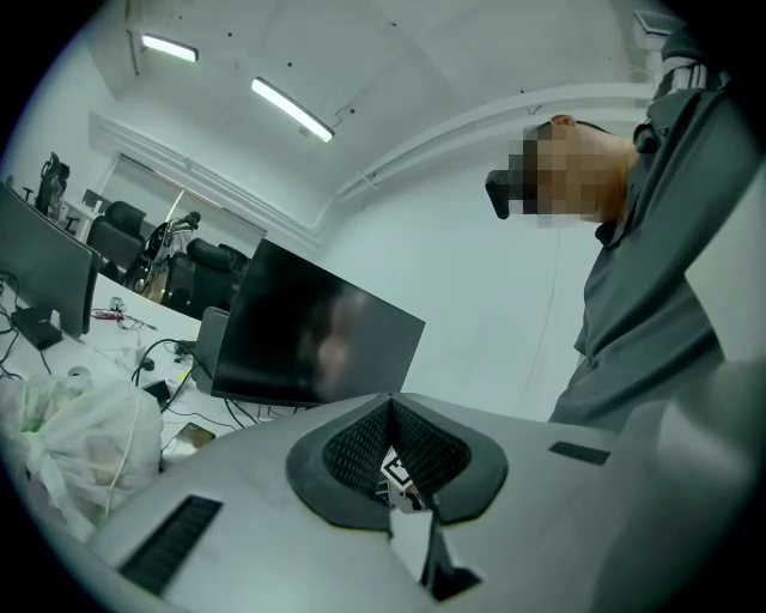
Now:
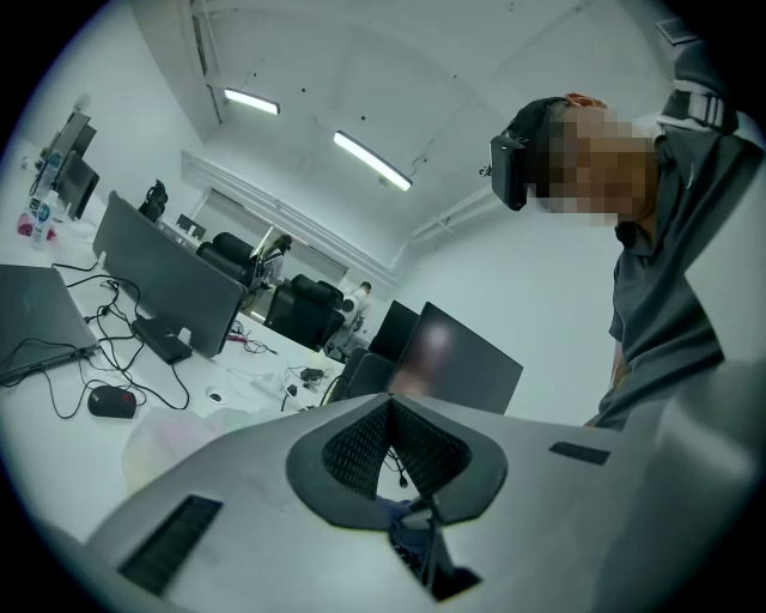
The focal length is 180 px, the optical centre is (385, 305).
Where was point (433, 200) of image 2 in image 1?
[360, 155]
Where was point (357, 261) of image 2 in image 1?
[276, 223]
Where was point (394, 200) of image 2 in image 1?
[316, 153]
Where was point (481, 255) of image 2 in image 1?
[404, 212]
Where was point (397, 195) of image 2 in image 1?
[319, 148]
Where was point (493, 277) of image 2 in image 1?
[414, 233]
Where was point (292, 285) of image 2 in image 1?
[189, 251]
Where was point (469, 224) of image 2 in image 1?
[397, 182]
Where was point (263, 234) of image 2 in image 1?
[174, 199]
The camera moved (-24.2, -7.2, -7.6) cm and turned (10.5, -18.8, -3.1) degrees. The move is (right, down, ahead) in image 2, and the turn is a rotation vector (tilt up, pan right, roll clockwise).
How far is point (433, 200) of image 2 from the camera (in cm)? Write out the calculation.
In image 1: (360, 155)
Lens distortion: too large to triangulate
Estimated depth ≈ 254.5 cm
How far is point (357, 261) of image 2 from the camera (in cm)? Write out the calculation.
In image 1: (276, 223)
Lens distortion: too large to triangulate
Estimated depth ≈ 319.6 cm
